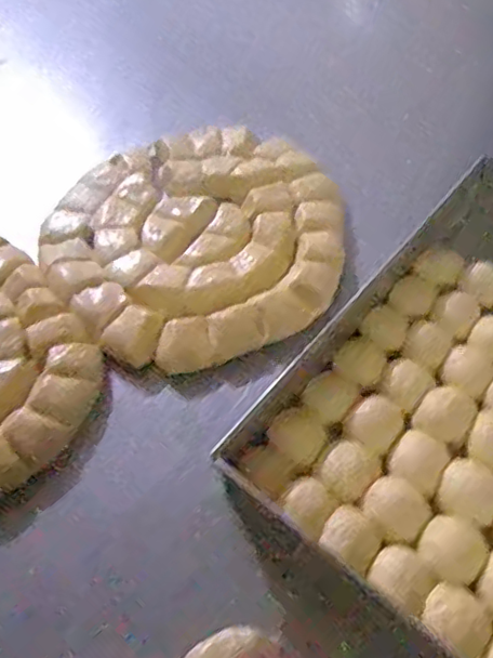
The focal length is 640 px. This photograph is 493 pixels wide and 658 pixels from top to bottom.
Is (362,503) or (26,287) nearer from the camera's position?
(362,503)

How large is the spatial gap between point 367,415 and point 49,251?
0.358 meters

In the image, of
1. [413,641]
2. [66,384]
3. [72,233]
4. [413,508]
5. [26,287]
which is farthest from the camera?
[72,233]

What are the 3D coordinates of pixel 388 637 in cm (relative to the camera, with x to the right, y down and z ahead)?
(8.8, 19.1, 41.3)

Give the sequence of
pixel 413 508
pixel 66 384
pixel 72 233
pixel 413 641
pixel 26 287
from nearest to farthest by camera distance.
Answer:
1. pixel 413 641
2. pixel 413 508
3. pixel 66 384
4. pixel 26 287
5. pixel 72 233

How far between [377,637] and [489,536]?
0.342ft

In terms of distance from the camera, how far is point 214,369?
56.4 cm

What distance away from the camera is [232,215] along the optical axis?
25.68 inches

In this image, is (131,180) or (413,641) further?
(131,180)

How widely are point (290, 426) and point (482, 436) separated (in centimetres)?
14.6

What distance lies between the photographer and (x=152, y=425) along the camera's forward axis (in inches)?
21.34

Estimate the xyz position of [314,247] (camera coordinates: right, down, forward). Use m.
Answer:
(0.066, -0.080, 0.621)

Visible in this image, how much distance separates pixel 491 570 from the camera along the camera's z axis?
1.428ft

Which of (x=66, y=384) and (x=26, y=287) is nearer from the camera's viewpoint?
(x=66, y=384)

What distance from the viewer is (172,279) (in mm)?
605

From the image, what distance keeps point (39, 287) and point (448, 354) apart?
37.4 centimetres

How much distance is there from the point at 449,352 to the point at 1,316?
15.47 inches

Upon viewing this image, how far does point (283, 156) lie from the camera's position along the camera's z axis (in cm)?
69.8

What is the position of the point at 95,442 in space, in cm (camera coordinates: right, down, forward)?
(-12.3, 9.1, 53.6)

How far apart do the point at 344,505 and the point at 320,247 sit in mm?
258

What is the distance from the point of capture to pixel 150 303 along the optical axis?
585mm

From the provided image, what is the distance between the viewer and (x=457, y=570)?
17.13 inches

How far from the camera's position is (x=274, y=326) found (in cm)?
57.7
